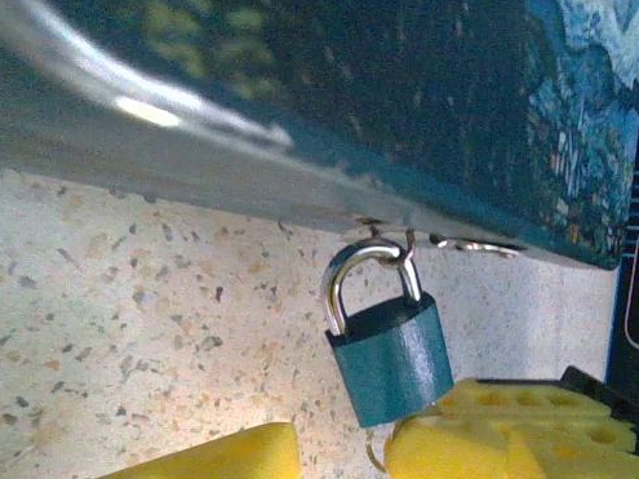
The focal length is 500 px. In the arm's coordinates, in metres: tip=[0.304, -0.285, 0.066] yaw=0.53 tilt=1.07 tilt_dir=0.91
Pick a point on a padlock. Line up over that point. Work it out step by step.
Padlock: pixel (387, 346)
Where the gripper would land: (209, 390)
Error right in the picture ≈ 0.013 m
Error up in the picture ≈ 0.014 m
Picture right, in the arm's axes = (cos(yaw), sin(yaw)) = (cos(0.53), sin(0.53)) = (0.863, 0.506)
Picture up, in the arm's axes = (-sin(yaw), cos(yaw)) = (-0.506, 0.863)
Move = error right × picture right + error up × picture up = 0.013 × (0.863, 0.506) + 0.014 × (-0.506, 0.863) = (0.004, 0.019) m
Goal = tip + move = (0.304, -0.285) + (0.004, 0.019) = (0.308, -0.266) m
Distance to move = √(0.004² + 0.019²) = 0.019 m
Lined up to begin with (within 0.02 m)? 0.019 < 0.02, so yes
